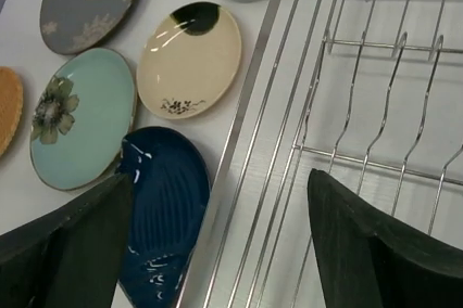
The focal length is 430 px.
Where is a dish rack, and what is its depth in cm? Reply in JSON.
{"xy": [422, 82], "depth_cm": 38.0}
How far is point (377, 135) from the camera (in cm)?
38.8
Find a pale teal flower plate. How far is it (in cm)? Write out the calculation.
Pixel: (86, 106)
Edge pixels: (50, 186), (114, 51)
Size in pixels = sqrt((114 - 50)^2 + (186 - 51)^2) = 149 px
Real size: about 19.9 cm
Depth = focal length * real size / size in pixels = 430 * 19.9 / 149 = 57.4 cm
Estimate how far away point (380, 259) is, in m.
0.077
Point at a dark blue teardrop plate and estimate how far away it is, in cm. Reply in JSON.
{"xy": [163, 164], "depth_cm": 47.5}
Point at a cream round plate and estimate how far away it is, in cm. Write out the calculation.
Pixel: (192, 53)
Edge pixels: (151, 112), (227, 11)
Size in pixels = sqrt((227 - 151)^2 + (112 - 11)^2) = 126 px
Real size: about 15.1 cm
Depth = focal length * real size / size in pixels = 430 * 15.1 / 126 = 51.5 cm
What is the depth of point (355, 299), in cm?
9.2
